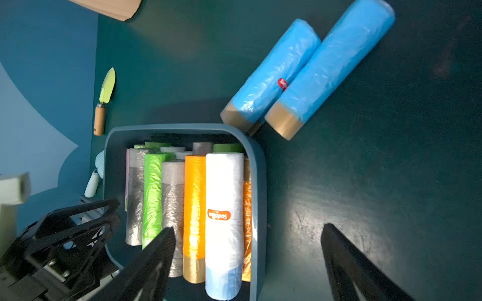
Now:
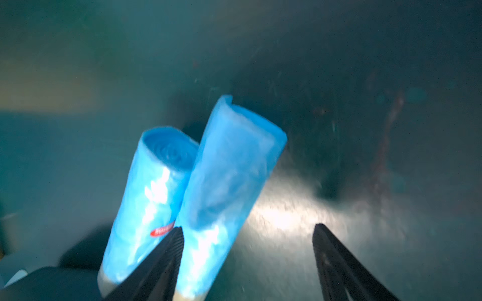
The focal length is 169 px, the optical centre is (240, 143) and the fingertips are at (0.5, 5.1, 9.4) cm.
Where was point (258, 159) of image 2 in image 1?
[377, 23]
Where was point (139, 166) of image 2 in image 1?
[293, 32]
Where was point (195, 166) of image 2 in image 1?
[331, 33]
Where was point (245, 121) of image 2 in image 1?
[375, 3]
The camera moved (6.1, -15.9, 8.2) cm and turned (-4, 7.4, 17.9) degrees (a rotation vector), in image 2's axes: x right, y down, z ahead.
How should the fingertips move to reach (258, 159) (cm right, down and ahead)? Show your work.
Same point in image 1: (377, 23)
Lens distortion: small, but non-square pixels can throw off triangulation
Depth ~ 8.3 cm
Right of the camera = (x - centre x) * depth / focal length = (258 - 240) * 8.3 / 169 = 0.9 cm
Down from the camera = (y - centre y) * depth / focal length = (159 - 143) * 8.3 / 169 = 0.8 cm
Offset = (right, down, depth) - fingertips = (0.9, 0.8, 8.3) - (0.5, 5.1, 9.4) = (0.4, -4.3, -1.1) cm
Between the fingers? no
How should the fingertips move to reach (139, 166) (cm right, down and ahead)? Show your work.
Same point in image 1: (293, 32)
Lens distortion: small, but non-square pixels can throw off triangulation
Depth ~ 11.2 cm
Right of the camera = (x - centre x) * depth / focal length = (139 - 240) * 11.2 / 169 = -6.7 cm
Down from the camera = (y - centre y) * depth / focal length = (166 - 143) * 11.2 / 169 = 1.5 cm
Offset = (right, down, depth) - fingertips = (-6.7, 1.5, 11.2) - (0.5, 5.1, 9.4) = (-7.2, -3.6, 1.8) cm
Between the fingers? no
